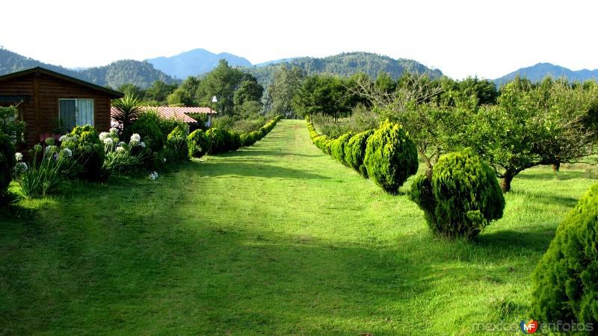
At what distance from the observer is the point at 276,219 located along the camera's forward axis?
28.4 feet

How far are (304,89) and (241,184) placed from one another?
175 ft

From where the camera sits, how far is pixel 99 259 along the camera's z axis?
5.92 metres

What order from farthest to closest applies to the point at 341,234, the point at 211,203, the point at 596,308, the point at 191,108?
the point at 191,108 → the point at 211,203 → the point at 341,234 → the point at 596,308

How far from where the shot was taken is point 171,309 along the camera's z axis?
4.59 meters

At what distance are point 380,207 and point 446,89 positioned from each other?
85.5 ft

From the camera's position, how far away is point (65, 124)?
1542 cm

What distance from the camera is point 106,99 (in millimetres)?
16359

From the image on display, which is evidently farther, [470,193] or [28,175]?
[28,175]

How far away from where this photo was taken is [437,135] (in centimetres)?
1189

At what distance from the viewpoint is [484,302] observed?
4.59m

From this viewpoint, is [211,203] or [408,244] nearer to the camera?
[408,244]

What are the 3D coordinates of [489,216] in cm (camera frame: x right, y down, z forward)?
(264, 67, 655)

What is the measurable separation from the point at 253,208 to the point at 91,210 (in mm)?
3020

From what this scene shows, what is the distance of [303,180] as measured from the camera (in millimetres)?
14016

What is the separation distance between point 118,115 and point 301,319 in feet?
45.8

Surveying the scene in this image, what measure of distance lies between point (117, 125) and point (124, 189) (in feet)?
24.0

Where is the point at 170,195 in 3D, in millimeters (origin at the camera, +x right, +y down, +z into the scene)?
(-2779, 588, 10148)

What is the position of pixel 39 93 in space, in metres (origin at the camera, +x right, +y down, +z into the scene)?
(-8.15, -2.33, 14.77)

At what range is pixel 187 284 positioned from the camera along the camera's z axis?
5.27 meters

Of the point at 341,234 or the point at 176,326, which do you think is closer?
the point at 176,326

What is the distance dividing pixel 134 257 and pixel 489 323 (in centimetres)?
426

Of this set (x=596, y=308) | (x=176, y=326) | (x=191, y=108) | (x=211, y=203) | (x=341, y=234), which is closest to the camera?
(x=596, y=308)
